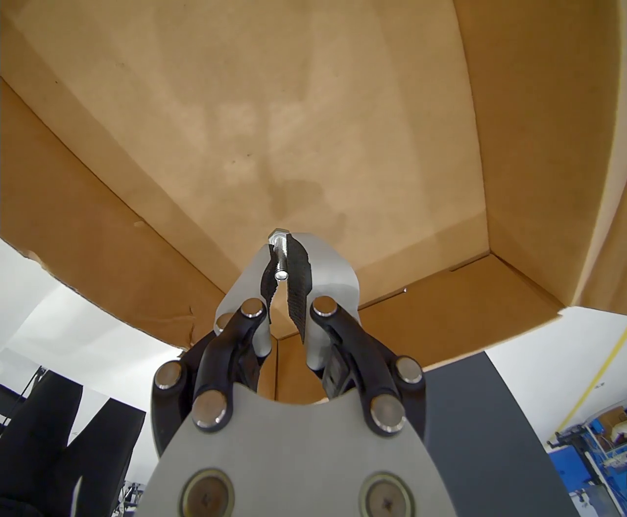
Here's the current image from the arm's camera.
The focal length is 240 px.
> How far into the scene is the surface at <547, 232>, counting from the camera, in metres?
0.119
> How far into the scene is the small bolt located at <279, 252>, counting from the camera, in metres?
0.129
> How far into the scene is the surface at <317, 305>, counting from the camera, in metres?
0.088
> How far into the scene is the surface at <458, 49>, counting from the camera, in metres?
0.106
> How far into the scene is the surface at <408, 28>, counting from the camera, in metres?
0.102
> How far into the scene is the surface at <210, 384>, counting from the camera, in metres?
0.062
